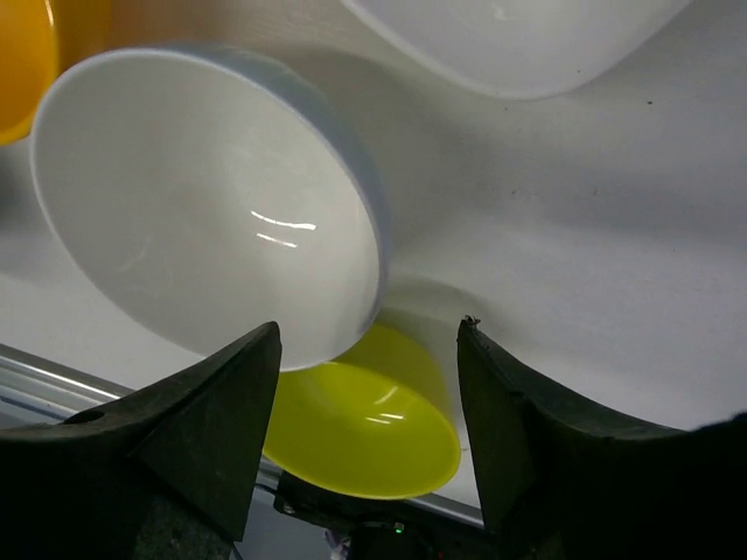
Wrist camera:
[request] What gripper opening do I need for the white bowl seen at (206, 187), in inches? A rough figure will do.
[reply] Best guess: 4 in.
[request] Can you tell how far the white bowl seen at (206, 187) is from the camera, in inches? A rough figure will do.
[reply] I'd say 8 in.
